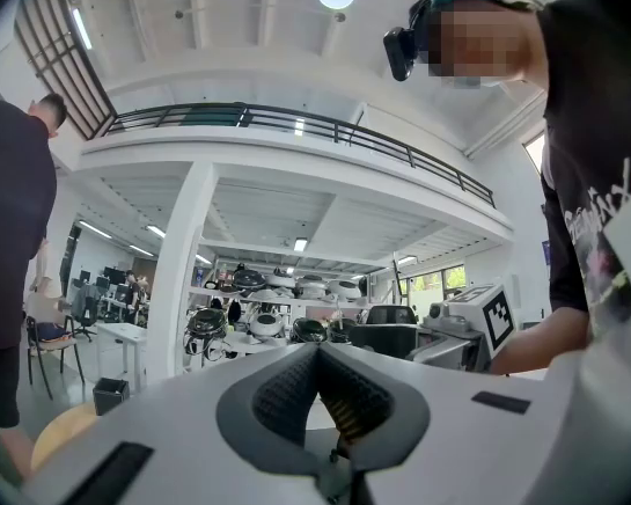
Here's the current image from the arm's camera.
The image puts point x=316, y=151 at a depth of 1.73 m.
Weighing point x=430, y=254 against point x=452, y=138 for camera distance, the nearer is point x=452, y=138.
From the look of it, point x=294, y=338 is 1.61 m from the camera.
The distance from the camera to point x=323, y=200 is 2.58 m.
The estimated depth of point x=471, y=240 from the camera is 3.37 m.
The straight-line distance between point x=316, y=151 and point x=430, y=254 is 4.42 m.
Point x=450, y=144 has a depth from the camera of 3.37 m.
